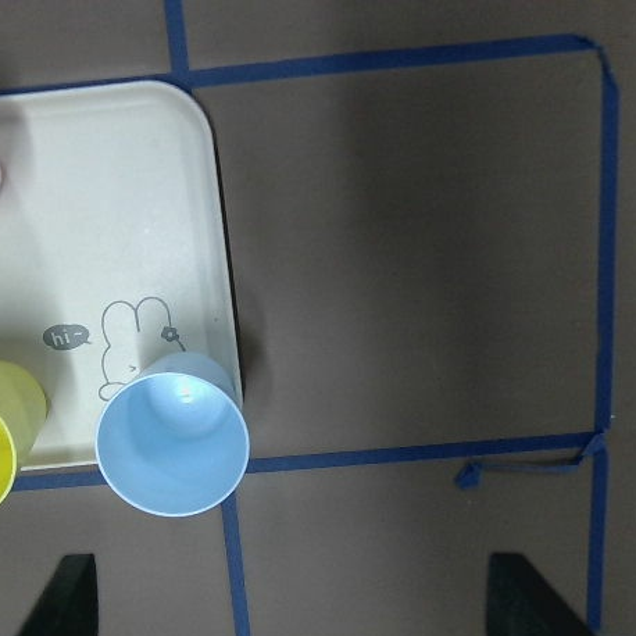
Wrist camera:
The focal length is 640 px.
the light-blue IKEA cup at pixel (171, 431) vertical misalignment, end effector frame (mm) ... down 27
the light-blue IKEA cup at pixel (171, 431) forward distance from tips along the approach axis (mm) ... 232
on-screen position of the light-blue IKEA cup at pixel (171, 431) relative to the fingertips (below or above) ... above
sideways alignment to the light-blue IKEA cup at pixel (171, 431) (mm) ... left 61
